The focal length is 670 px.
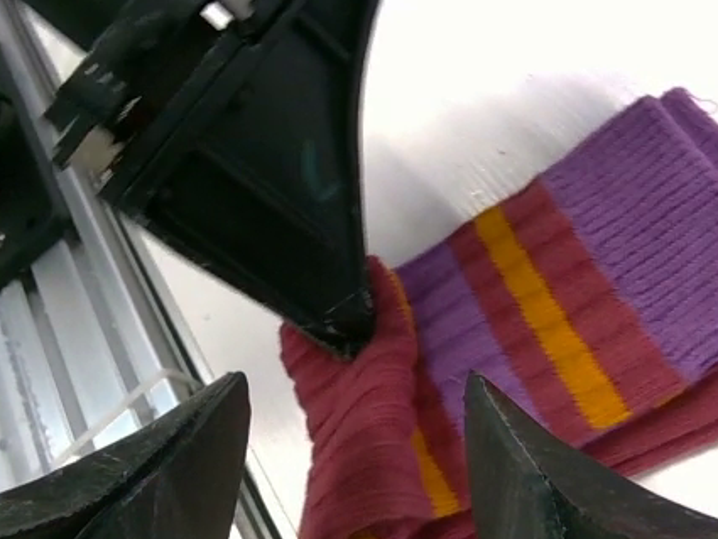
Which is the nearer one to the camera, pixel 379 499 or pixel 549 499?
pixel 549 499

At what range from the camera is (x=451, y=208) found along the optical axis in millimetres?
246

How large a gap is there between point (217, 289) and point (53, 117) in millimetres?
139

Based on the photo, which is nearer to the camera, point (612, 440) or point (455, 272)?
point (612, 440)

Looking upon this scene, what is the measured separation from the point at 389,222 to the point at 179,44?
12.1 centimetres

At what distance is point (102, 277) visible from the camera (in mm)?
302

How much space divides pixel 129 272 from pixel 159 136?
0.161m

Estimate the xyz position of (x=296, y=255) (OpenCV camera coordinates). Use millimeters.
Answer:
(-17, -4, 183)

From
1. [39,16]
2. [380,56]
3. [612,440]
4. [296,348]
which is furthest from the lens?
[380,56]

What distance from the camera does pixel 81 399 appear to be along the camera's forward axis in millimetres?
276

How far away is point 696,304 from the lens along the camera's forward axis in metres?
0.177

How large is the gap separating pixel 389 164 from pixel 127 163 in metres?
0.132

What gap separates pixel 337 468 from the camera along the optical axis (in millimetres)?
176

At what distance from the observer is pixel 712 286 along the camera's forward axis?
0.177m

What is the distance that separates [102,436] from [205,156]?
0.152m

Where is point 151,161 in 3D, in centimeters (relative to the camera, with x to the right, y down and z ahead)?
(-4.7, -2.4, 15.4)

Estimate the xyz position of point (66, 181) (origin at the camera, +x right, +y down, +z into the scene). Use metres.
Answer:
(-0.148, -0.044, 0.342)

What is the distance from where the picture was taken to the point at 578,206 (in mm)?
198

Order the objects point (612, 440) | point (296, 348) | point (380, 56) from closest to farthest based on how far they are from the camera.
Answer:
point (612, 440) < point (296, 348) < point (380, 56)

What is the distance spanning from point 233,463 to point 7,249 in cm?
24.5

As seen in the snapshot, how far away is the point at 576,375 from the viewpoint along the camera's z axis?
0.183 metres

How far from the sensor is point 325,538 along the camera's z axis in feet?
0.541

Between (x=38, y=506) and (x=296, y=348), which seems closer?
(x=38, y=506)
